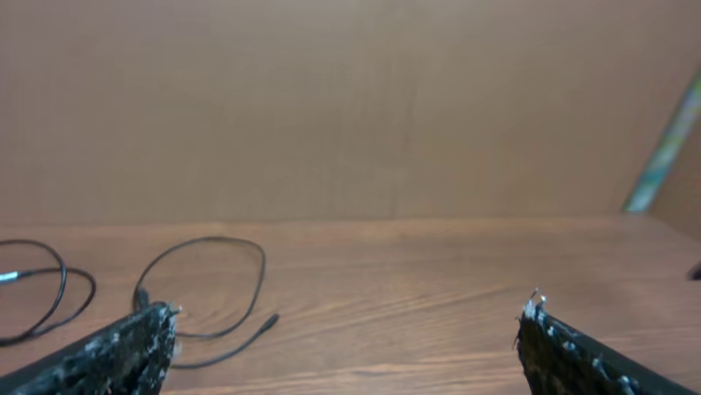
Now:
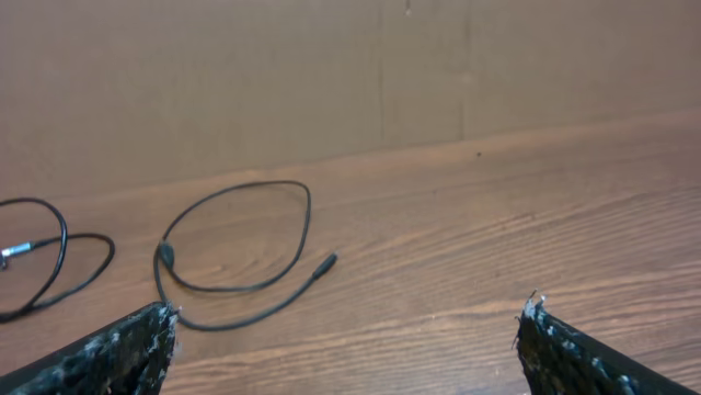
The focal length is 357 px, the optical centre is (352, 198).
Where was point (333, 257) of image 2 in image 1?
[276, 316]
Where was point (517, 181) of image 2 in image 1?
[425, 265]
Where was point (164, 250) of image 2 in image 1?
[141, 293]
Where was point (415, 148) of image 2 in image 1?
[355, 221]
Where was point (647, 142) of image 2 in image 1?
[526, 242]
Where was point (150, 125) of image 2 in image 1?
[136, 177]
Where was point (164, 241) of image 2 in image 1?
[140, 285]
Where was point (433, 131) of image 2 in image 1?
[371, 209]
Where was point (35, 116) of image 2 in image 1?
[35, 158]
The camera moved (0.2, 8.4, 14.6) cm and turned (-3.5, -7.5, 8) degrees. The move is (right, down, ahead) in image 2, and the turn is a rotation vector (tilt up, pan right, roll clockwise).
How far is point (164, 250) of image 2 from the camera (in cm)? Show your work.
In image 1: (141, 293)
Lens distortion: small
With the camera's turn undone = (141, 293) rotated by (3.5, 7.5, -8) degrees = (215, 288)
Parallax in x = 215 - 164 = 51 px
Pixels from centre = 215 - 352 = -137 px
Depth = (focal length * move right - pixels from centre * move ahead) / parallax = (357 * 0.2 - (-137) * 14.6) / 51 = (71.4 - (-2000.2)) / 51 = 2071.6 / 51 = 40.6 cm
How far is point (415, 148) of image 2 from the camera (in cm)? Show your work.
In image 1: (355, 221)
Lens distortion: small
With the camera's turn undone = (355, 221) rotated by (3.5, 7.5, -8) degrees = (404, 195)
Parallax in y = 195 - 148 = 47 px
Pixels from centre = 195 - 198 = -3 px
Depth = (focal length * move down - pixels from centre * move ahead) / parallax = (357 * 8.4 - (-3) * 14.6) / 47 = (2998.8 - (-43.8)) / 47 = 3042.6 / 47 = 64.7 cm
